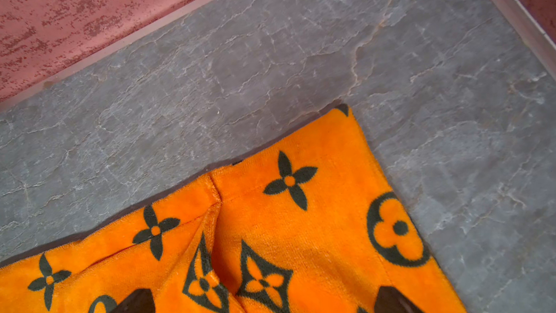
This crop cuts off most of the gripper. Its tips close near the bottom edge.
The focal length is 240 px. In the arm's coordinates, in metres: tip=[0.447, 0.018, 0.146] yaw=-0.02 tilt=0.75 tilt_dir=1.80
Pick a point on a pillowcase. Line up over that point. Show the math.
Pillowcase: pixel (292, 238)
Spot straight below the gripper: (294, 266)
Error right in the image ≈ -0.001 m
Error up in the image ≈ 0.023 m
Image right, in the arm's axes = (cos(yaw), sin(yaw)) = (cos(-0.02), sin(-0.02)) = (1.000, -0.020)
Image up, in the arm's axes = (-sin(yaw), cos(yaw)) = (0.020, 1.000)
Move = error right × image right + error up × image up = -0.001 × (1.000, -0.020) + 0.023 × (0.020, 1.000) = (-0.001, 0.023) m
Goal = tip + move = (0.447, 0.018) + (-0.001, 0.023) = (0.446, 0.041) m
Length of the move = √((-0.001)² + 0.023²) = 0.023 m
Lined up already (within 0.02 m)? 0.023 ≥ 0.02, so no
